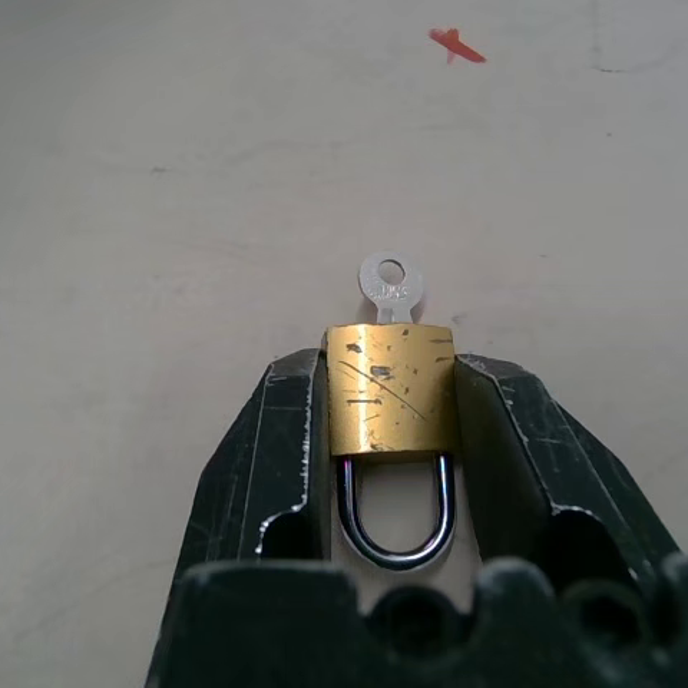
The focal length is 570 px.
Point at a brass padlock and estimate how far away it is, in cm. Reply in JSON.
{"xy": [392, 366], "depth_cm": 10.0}
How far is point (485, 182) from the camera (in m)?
0.127
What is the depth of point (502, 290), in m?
0.114
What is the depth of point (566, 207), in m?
0.124
